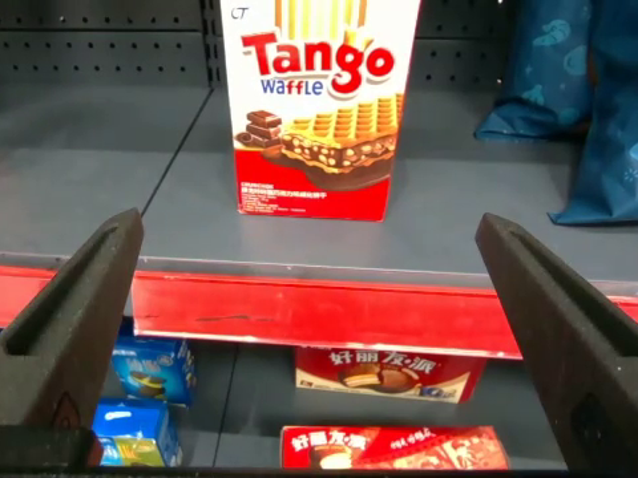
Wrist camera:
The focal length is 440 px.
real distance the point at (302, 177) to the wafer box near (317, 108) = 49 millimeters
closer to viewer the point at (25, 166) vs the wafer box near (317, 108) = The wafer box near (317, 108)
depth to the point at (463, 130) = 423 millimeters
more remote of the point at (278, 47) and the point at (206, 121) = The point at (206, 121)
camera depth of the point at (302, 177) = 297 millimeters
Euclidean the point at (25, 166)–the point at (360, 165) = 279 millimeters
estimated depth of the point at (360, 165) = 297 millimeters
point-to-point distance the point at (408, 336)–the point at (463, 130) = 237 millimeters
